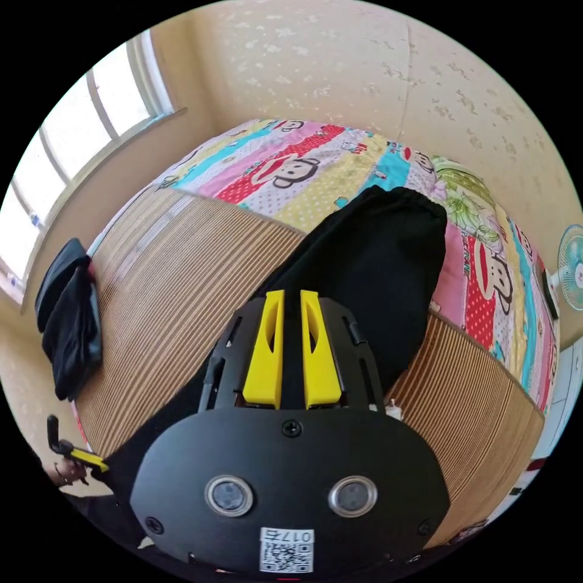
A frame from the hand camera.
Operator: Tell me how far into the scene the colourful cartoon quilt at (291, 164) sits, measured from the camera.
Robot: 43.9 cm
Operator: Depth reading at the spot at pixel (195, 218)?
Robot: 37.9 cm
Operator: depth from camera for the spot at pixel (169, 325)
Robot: 27.4 cm
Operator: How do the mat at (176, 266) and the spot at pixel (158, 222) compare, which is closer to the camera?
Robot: the mat at (176, 266)
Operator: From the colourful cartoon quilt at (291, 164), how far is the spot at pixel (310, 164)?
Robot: 5.9 cm
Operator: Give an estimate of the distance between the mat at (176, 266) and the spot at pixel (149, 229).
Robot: 25.6 cm
